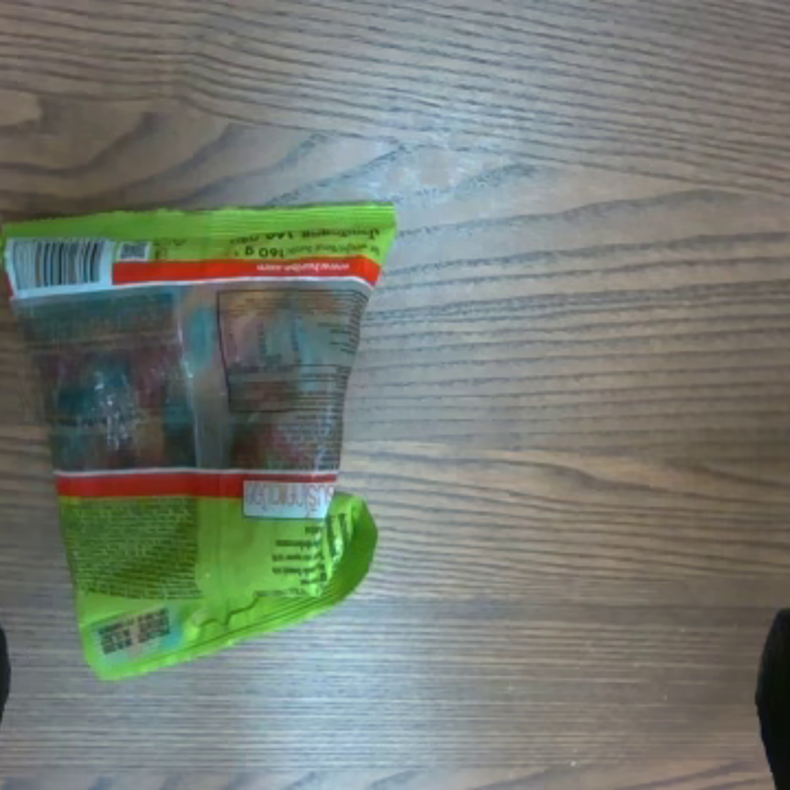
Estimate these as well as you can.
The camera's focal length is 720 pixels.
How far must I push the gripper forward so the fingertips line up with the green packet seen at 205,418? Along the tool axis, the green packet seen at 205,418 sits beyond the tool tip by 14.9 centimetres.
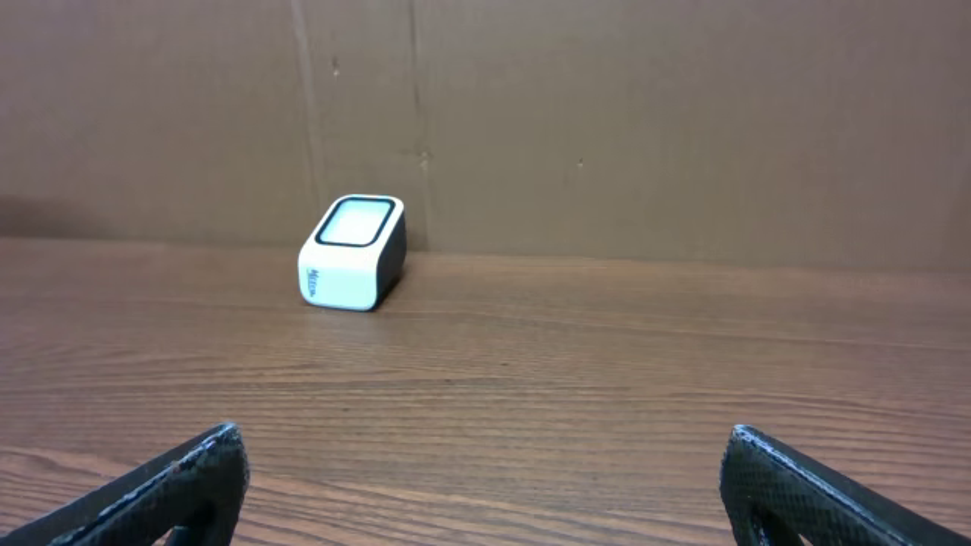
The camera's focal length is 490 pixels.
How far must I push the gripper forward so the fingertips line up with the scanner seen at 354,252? Along the tool axis, the scanner seen at 354,252 sits beyond the tool tip by 39.4 centimetres.
